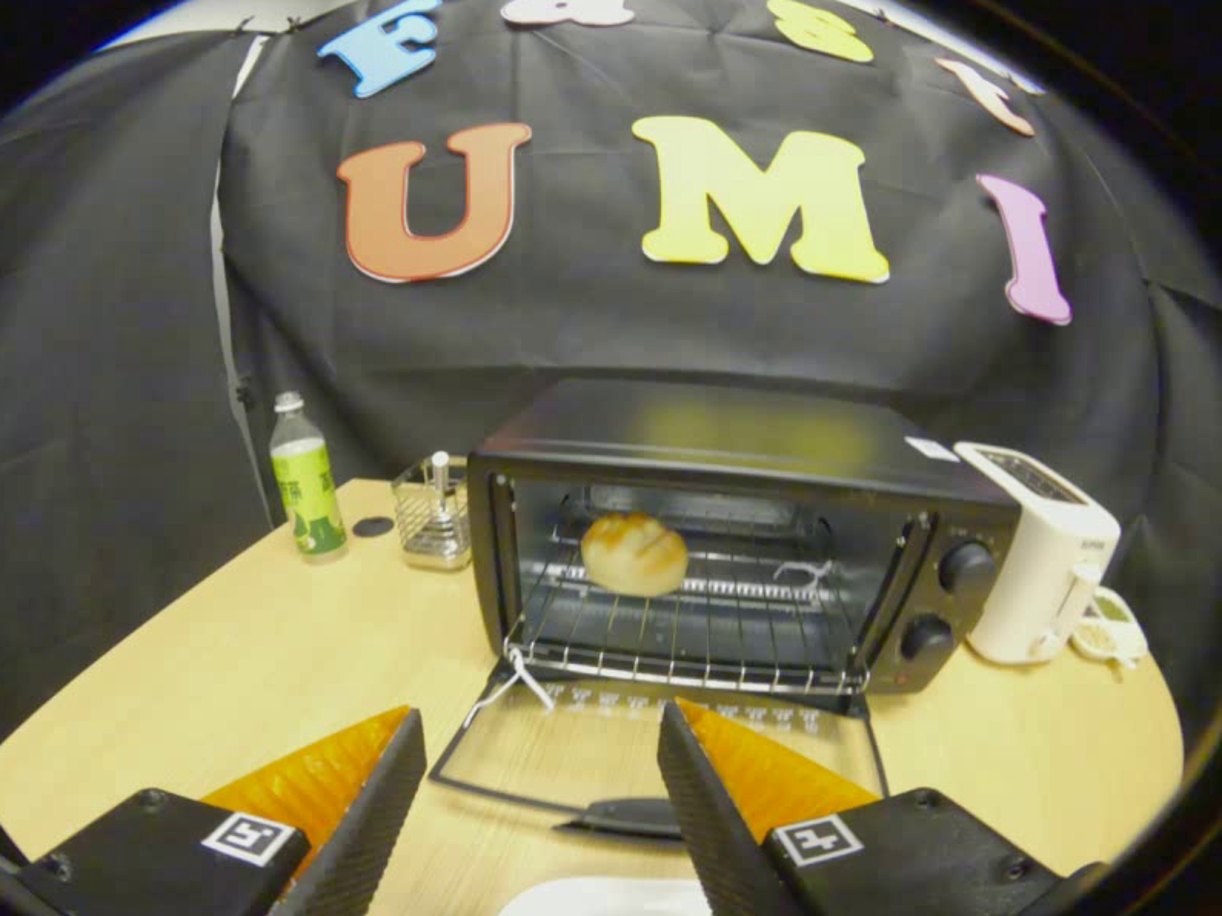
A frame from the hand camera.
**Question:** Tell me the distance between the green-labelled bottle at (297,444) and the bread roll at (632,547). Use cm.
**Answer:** 34.8 centimetres

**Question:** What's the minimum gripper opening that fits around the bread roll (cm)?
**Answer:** 7.0 centimetres

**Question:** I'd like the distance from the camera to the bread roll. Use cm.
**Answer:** 32.7 centimetres

